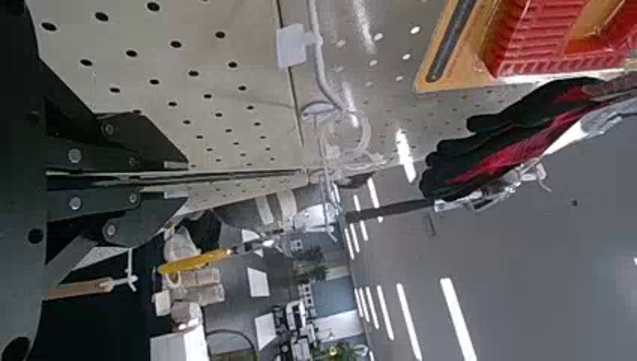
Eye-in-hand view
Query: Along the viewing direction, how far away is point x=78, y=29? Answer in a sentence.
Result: The range from the camera to point x=78, y=29 is 18.5 cm.
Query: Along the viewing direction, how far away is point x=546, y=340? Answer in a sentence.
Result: The range from the camera to point x=546, y=340 is 195.0 cm.
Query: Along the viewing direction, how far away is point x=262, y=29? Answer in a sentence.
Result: The range from the camera to point x=262, y=29 is 21.5 cm.
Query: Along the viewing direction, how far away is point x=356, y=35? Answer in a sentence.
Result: The range from the camera to point x=356, y=35 is 23.7 cm.
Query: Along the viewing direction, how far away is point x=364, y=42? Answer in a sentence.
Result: The range from the camera to point x=364, y=42 is 24.7 cm.
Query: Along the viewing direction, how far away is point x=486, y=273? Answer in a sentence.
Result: The range from the camera to point x=486, y=273 is 245.0 cm.
